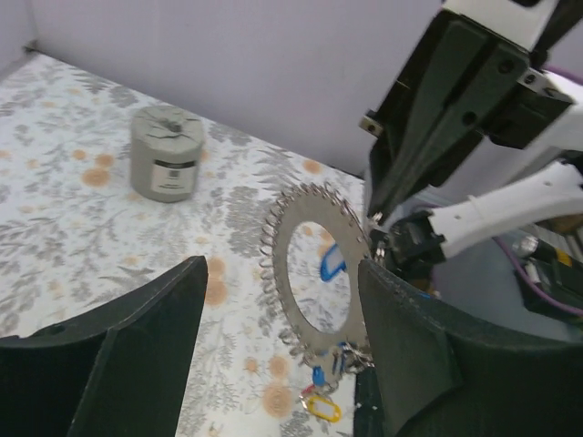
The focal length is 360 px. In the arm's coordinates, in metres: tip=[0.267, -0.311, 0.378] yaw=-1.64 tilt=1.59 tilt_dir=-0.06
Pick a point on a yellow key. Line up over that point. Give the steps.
Yellow key: at (321, 407)
Spot straight below the gripper: (186, 428)
Error right in the picture ≈ 0.168 m
Error up in the picture ≈ 0.036 m
Picture right, in the arm's axes = (cos(yaw), sin(yaw)) = (cos(-1.64), sin(-1.64)) = (-0.069, -0.998)
Picture up, in the arm's axes = (-sin(yaw), cos(yaw)) = (0.998, -0.069)
Move = error right * picture right + error up * picture up = 0.168 * (-0.069, -0.998) + 0.036 * (0.998, -0.069) = (0.024, -0.170) m
Target = tip + move = (0.267, -0.311) + (0.024, -0.170) = (0.291, -0.481) m
Length of the move = sqrt(0.024^2 + (-0.170)^2) = 0.172 m
Lined up before the move (within 0.02 m)? 0.172 >= 0.02, so no
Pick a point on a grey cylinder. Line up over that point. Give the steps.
Grey cylinder: at (167, 132)
Spot straight below the gripper: (186, 428)
Error right in the picture ≈ -0.107 m
Error up in the picture ≈ 0.348 m
Picture right, in the arm's axes = (cos(yaw), sin(yaw)) = (cos(-1.64), sin(-1.64)) = (-0.069, -0.998)
Picture up, in the arm's axes = (-sin(yaw), cos(yaw)) = (0.998, -0.069)
Move = error right * picture right + error up * picture up = -0.107 * (-0.069, -0.998) + 0.348 * (0.998, -0.069) = (0.355, 0.083) m
Target = tip + move = (0.267, -0.311) + (0.355, 0.083) = (0.622, -0.228) m
Length of the move = sqrt(0.355^2 + 0.083^2) = 0.365 m
Lined up before the move (within 0.02 m)? 0.365 >= 0.02, so no
